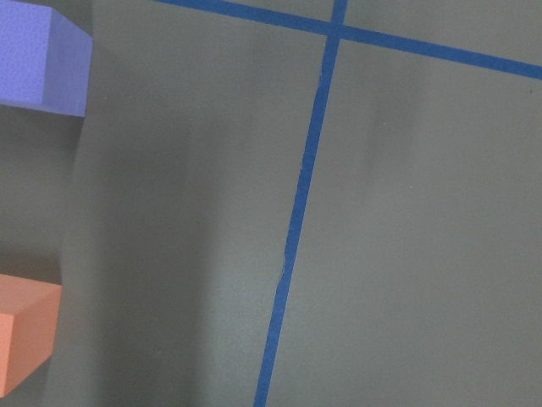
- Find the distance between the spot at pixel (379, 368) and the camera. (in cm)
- 33.5 centimeters
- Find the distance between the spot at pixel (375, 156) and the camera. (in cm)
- 31.7 centimeters
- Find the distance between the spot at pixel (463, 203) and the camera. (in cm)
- 32.2 centimeters
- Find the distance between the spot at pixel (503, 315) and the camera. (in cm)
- 33.3 centimeters
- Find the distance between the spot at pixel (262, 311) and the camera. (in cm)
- 32.7 centimeters
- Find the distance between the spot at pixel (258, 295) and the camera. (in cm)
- 32.5 centimeters
